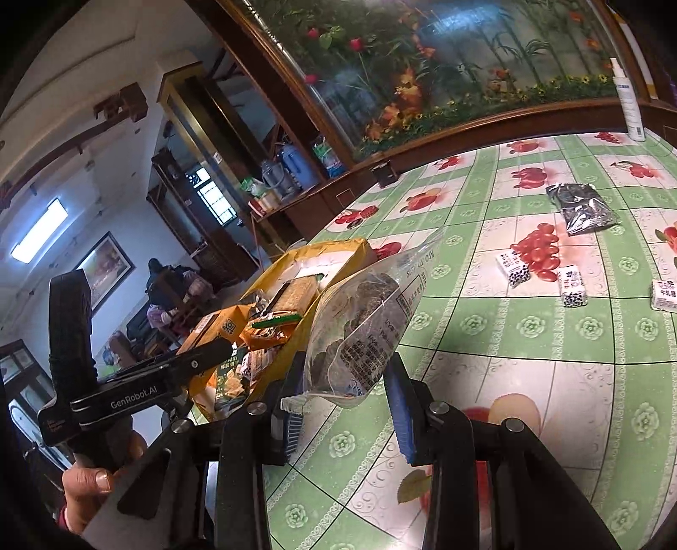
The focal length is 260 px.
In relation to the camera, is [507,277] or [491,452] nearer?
[491,452]

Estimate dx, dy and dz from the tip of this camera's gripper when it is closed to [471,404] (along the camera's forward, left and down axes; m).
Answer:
(0.013, -0.080, 0.036)

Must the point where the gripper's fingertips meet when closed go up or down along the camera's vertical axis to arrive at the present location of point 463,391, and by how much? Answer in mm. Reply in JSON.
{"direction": "down", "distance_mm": 31}

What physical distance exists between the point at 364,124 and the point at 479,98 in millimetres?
678

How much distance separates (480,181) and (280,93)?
64.43 inches

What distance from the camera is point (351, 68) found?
40.54 inches

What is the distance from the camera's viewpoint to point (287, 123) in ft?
4.666

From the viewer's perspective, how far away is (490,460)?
0.058 m

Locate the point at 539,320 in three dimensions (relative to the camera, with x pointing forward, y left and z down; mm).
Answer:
(153, -144, 21)

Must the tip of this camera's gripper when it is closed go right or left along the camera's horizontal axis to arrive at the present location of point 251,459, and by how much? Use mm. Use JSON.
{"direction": "left", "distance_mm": 25}

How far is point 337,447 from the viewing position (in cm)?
16.9

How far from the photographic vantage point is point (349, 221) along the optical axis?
22.26 inches

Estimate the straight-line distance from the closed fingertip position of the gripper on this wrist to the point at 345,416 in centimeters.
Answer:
8.7

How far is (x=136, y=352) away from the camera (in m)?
3.276

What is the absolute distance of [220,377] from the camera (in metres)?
0.294

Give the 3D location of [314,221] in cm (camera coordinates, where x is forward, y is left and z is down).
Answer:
(175.4, 21.6, -48.2)

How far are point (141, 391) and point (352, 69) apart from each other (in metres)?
1.572

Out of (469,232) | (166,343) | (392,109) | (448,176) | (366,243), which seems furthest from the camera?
(166,343)

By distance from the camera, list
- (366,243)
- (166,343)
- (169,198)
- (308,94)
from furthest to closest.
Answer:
1. (169,198)
2. (166,343)
3. (308,94)
4. (366,243)

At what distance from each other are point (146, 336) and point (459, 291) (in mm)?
4829

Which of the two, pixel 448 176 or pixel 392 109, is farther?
pixel 392 109

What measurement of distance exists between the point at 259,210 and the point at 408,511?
2.244 m

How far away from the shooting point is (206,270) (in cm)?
418.2

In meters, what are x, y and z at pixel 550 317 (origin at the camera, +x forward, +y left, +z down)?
(0.148, -0.151, 0.020)

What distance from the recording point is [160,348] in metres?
2.797

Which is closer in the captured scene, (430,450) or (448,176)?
(430,450)

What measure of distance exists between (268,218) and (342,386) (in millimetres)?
2280
